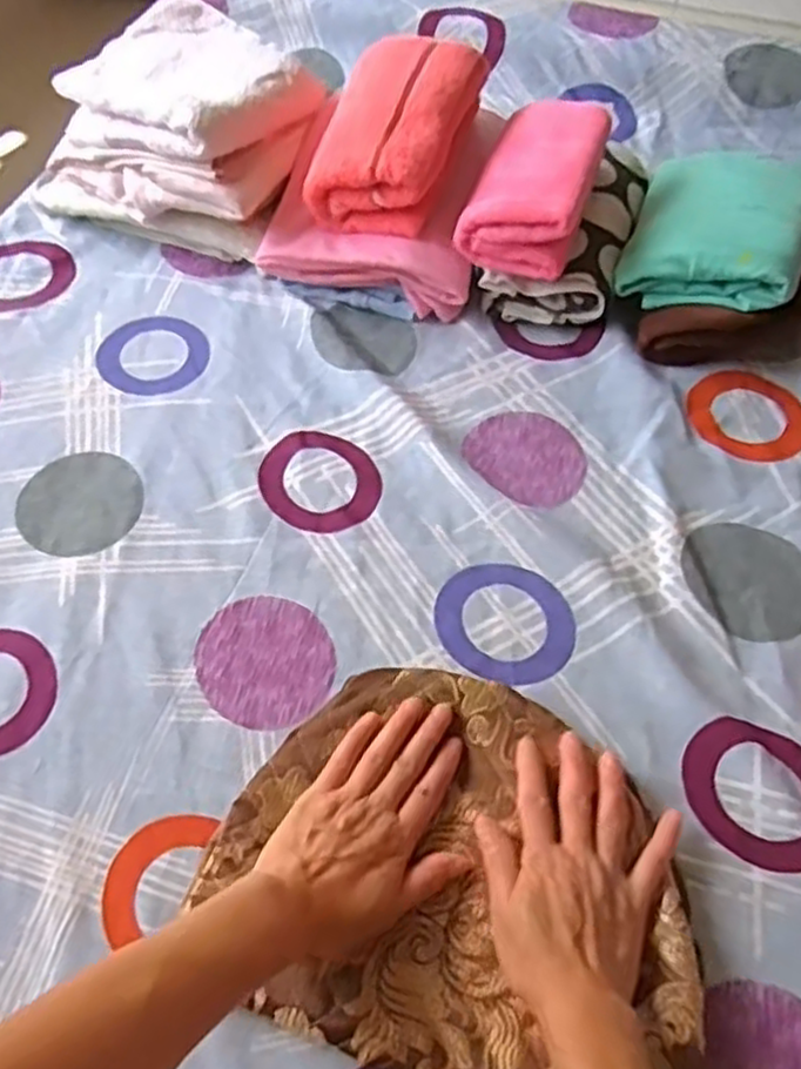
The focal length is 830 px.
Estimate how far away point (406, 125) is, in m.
0.681
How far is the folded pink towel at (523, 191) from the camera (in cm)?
70.2
